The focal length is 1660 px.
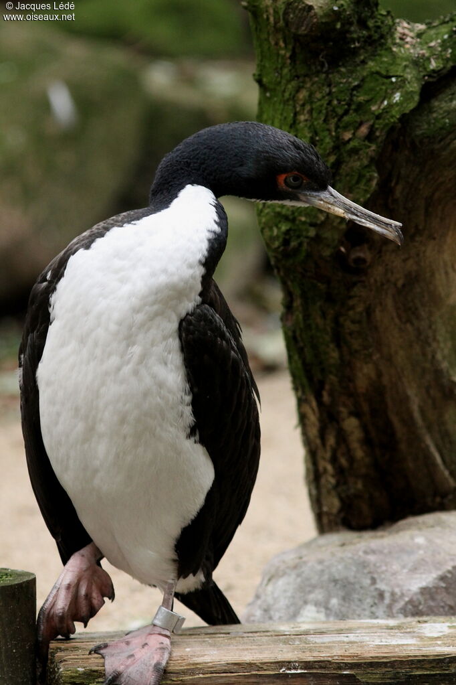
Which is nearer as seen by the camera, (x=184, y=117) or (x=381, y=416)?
(x=381, y=416)

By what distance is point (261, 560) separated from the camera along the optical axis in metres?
9.50

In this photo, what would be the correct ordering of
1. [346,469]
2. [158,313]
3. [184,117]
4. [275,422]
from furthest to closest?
[184,117] > [275,422] > [346,469] > [158,313]

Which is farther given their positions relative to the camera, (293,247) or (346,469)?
(346,469)

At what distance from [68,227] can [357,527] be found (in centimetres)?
979

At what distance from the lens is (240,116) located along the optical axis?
64.4ft

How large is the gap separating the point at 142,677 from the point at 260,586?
2392mm

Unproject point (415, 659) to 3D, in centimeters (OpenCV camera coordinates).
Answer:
(48, 81, 427)

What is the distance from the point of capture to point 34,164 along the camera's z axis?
16172 millimetres

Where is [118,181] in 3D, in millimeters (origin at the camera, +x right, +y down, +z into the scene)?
(-1165, -1718, 17734)

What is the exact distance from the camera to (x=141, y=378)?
4.27m

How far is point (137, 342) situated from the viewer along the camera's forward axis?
424cm

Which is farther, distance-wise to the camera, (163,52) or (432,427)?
(163,52)

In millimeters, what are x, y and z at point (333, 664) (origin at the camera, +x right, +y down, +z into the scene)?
(270, 823, 4258)

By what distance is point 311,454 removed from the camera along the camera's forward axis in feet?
22.9

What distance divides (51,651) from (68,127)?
1251 centimetres

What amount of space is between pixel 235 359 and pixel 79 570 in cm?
86

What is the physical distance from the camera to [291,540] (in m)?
10.0

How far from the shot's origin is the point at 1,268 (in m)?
16.0

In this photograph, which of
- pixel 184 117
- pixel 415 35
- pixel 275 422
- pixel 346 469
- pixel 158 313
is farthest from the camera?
pixel 184 117

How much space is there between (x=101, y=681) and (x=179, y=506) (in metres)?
0.54

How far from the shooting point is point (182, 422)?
4473mm

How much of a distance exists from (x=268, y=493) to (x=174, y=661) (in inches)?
279
